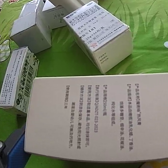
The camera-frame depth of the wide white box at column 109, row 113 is three inches.
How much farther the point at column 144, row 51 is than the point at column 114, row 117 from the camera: three inches.
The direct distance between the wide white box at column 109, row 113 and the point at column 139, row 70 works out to three inches.
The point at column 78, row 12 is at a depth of six inches.
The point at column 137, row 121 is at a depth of three inches.
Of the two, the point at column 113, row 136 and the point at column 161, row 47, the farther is the point at column 161, row 47.
